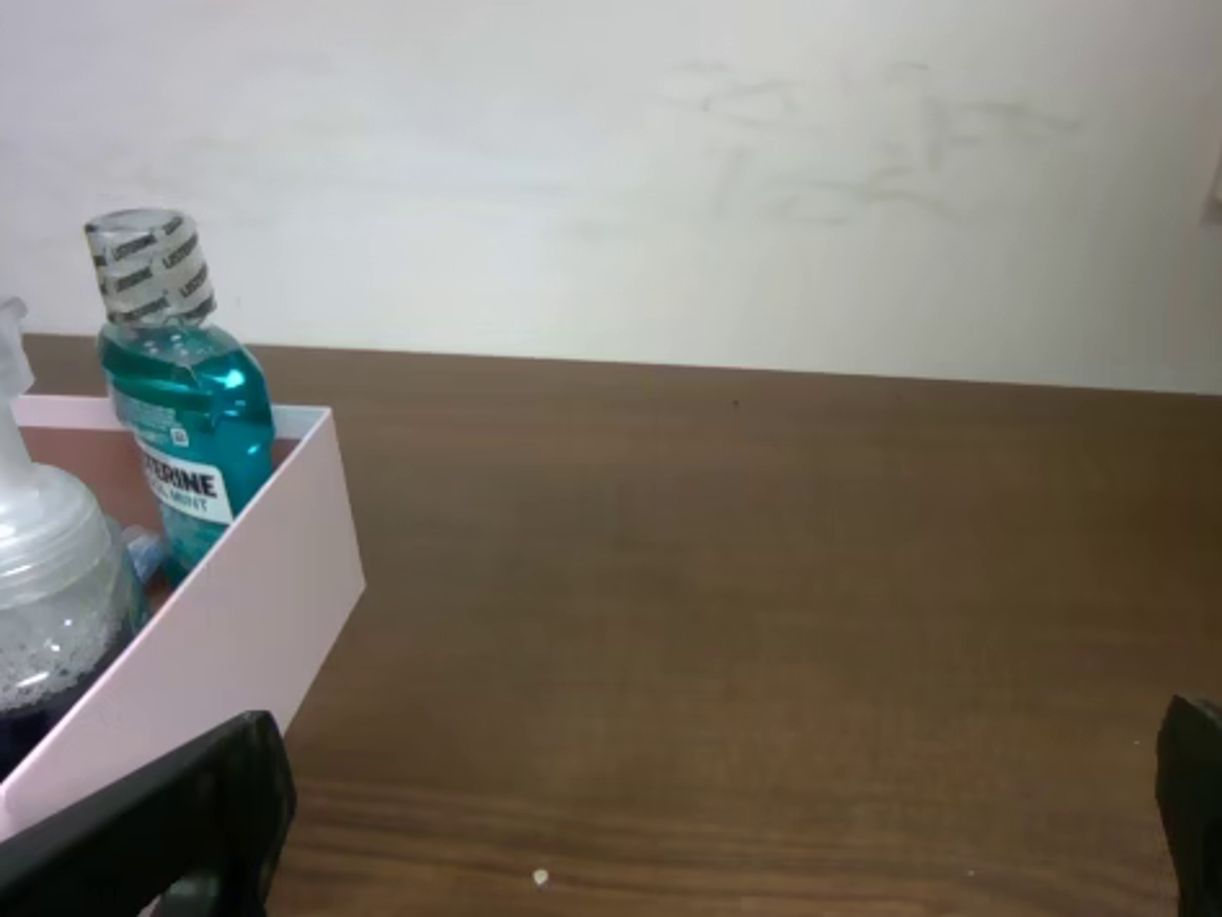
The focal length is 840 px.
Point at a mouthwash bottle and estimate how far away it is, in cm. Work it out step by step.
Pixel: (187, 378)
Edges: (117, 406), (255, 361)
Span in pixels = sqrt((255 - 117)^2 + (406 - 361)^2) = 145 px
Real span ≈ 5.2 cm
Depth = focal length * real span / span in pixels = 840 * 5.2 / 145 = 30.1 cm
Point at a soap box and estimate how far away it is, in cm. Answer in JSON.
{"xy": [226, 654], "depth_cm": 27.0}
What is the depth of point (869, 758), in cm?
31.4
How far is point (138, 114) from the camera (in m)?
0.56
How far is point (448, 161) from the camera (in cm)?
56.5
